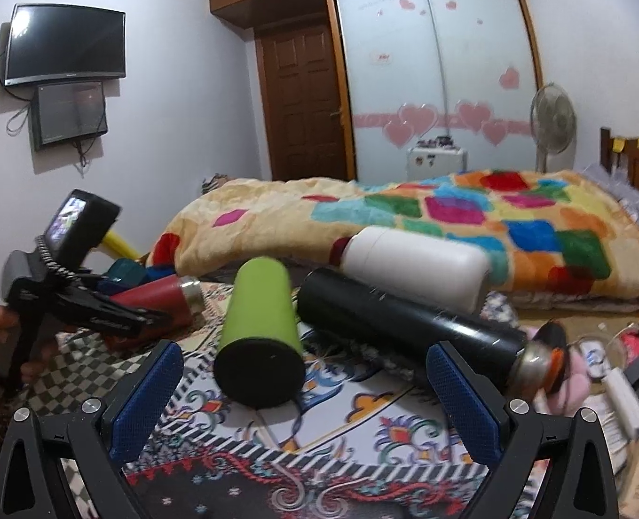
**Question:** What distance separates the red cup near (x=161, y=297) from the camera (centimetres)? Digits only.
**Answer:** 27.4

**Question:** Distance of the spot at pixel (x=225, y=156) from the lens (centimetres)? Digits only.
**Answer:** 222.3

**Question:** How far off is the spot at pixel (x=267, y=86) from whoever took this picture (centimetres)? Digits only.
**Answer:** 252.0

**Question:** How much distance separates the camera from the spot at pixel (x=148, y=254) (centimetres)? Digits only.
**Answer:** 78.3

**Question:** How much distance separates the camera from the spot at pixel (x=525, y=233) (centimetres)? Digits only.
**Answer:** 56.9

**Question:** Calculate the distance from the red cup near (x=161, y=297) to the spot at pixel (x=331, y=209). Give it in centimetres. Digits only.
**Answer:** 44.3

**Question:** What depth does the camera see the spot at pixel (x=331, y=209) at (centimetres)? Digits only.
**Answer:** 64.4

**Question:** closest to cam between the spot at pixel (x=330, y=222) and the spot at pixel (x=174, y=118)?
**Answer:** spot at pixel (x=330, y=222)

